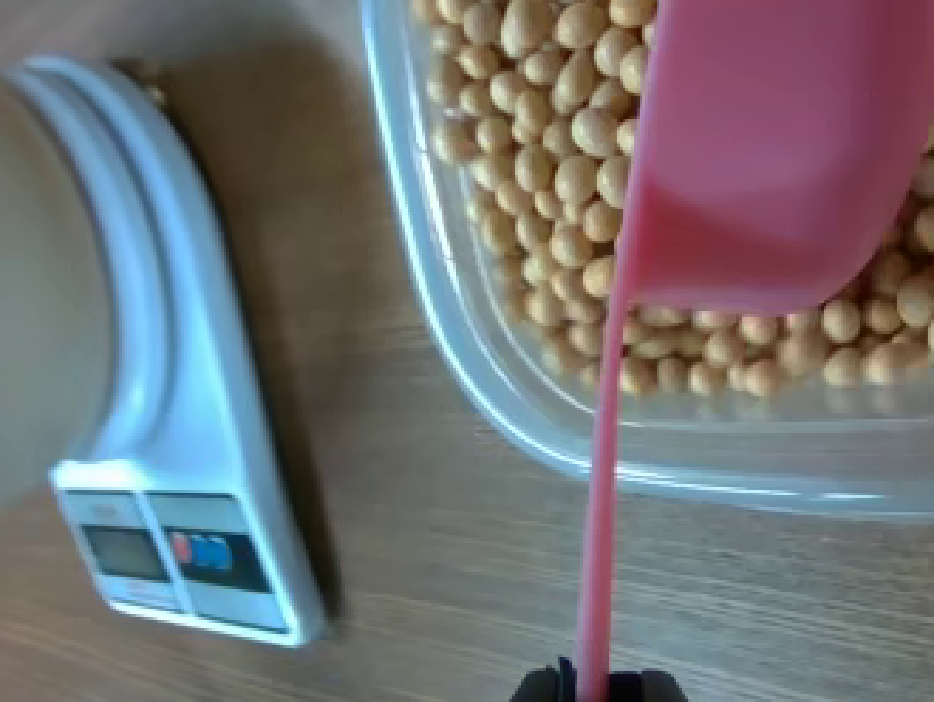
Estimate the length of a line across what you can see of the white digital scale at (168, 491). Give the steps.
Physical span: about 21.5 cm
Opposite edges: (53, 56), (210, 629)
Apparent span = sqrt((210 - 53)^2 + (629 - 56)^2) = 594 px
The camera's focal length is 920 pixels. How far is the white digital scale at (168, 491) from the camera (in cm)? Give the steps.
Distance = focal length * physical span / apparent span = 920 * 21.5 / 594 = 33.3 cm
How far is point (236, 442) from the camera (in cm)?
30.3
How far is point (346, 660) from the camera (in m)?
0.331
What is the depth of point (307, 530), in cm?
32.6
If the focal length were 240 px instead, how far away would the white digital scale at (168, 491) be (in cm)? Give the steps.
Distance = focal length * physical span / apparent span = 240 * 21.5 / 594 = 8.7 cm
